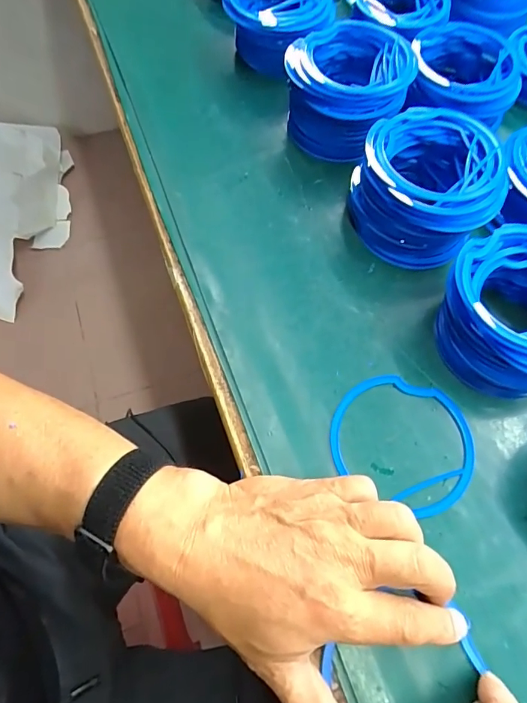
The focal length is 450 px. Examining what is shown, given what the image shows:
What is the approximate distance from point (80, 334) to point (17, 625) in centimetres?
94.6

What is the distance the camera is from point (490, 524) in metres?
0.28

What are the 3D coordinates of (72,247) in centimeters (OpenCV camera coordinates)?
(-57.3, -31.2, 134.7)

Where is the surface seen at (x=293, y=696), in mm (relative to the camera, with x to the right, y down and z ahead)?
(15, 175, 229)

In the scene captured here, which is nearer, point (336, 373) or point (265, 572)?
point (265, 572)

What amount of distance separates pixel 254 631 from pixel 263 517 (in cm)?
5.4

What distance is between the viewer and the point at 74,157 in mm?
1455

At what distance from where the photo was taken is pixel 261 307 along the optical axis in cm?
34.2

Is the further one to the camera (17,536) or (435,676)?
(17,536)

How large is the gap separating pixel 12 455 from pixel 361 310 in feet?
0.83

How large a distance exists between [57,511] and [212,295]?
18.2 centimetres

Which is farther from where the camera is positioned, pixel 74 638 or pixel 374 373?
pixel 74 638

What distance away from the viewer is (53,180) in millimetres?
1280

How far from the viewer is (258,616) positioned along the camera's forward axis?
0.22 metres

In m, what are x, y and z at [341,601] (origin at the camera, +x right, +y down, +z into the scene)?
(0.038, 0.122, 0.220)

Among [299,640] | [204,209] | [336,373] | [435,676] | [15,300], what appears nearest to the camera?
[299,640]

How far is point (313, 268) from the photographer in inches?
14.26

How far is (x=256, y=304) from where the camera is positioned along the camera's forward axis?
34.3 centimetres

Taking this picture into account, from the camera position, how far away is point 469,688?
0.801 feet

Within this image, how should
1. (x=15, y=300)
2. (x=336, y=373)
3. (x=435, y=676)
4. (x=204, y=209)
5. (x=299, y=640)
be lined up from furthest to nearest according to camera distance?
(x=15, y=300)
(x=204, y=209)
(x=336, y=373)
(x=435, y=676)
(x=299, y=640)

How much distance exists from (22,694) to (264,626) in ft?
0.88

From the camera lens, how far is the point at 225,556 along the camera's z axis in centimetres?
23.5

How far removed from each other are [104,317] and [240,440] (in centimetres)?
111.8
